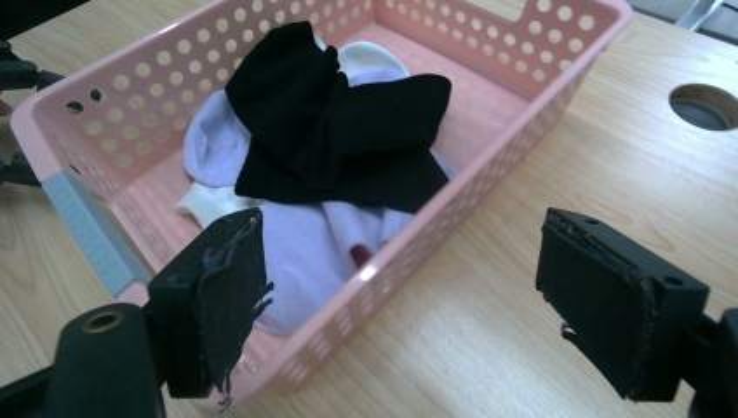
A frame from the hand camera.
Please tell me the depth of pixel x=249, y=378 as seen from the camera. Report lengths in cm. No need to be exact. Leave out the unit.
13
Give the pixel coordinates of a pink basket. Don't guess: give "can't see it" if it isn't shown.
x=523, y=60
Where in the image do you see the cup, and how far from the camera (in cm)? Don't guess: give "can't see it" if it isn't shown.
can't see it
